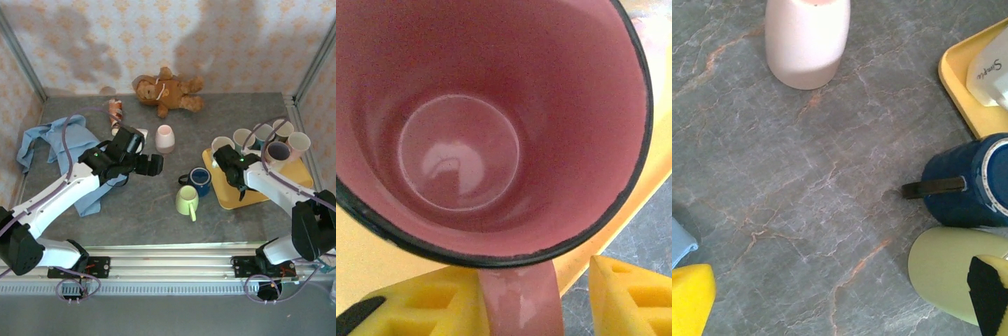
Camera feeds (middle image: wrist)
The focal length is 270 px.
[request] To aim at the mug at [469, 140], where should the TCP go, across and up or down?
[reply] 37 millimetres left, 23 millimetres up
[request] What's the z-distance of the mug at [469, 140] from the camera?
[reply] 139 millimetres
